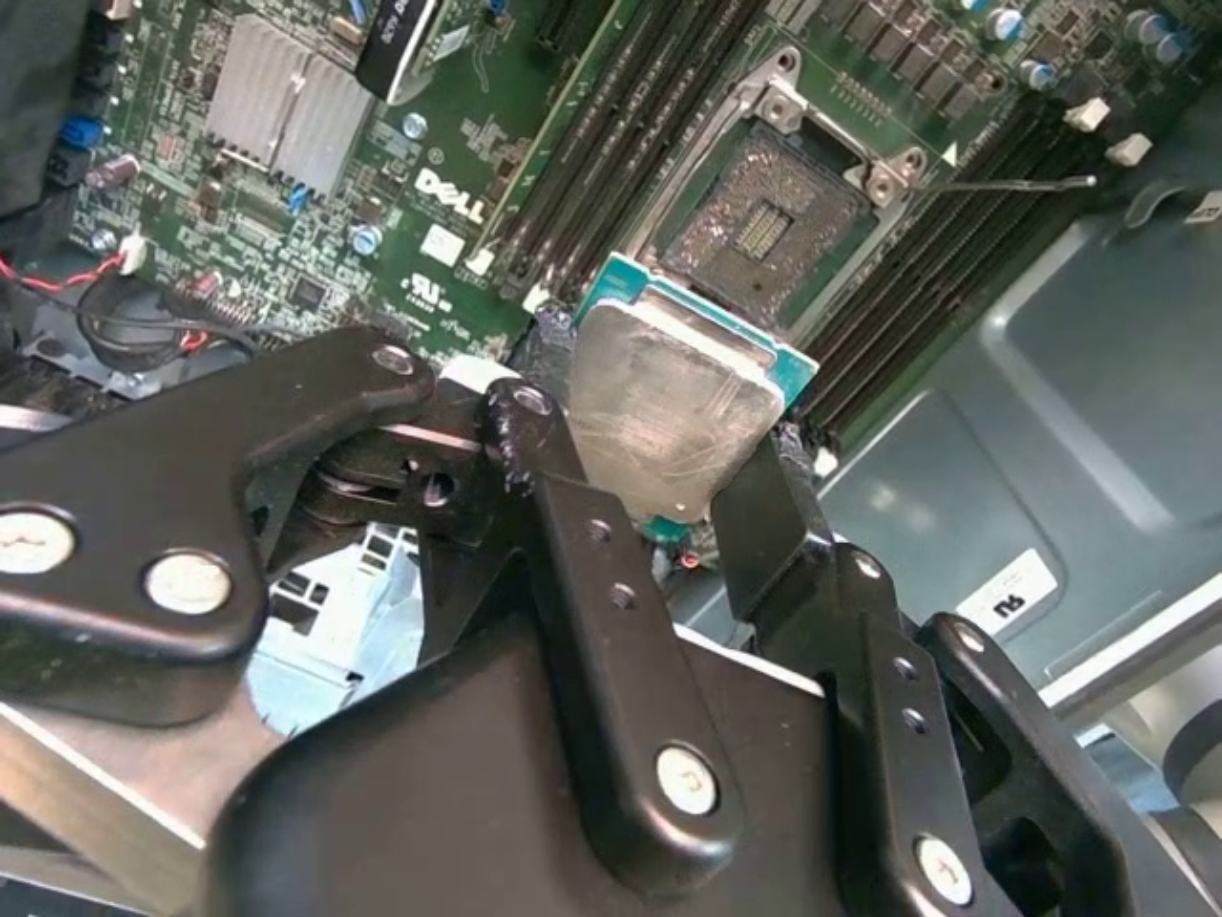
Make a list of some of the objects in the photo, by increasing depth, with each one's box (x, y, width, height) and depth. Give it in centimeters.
1. black RAM slot: [502, 4, 180, 281]; 23.6 cm
2. silver heatsink: [206, 13, 168, 184]; 24.4 cm
3. black RAM slot: [554, 0, 215, 298]; 24.6 cm
4. black RAM slot: [533, 0, 193, 266]; 25.9 cm
5. green computer motherboard: [76, 0, 1142, 359]; 26.3 cm
6. metal CPU socket: [663, 128, 208, 201]; 26.6 cm

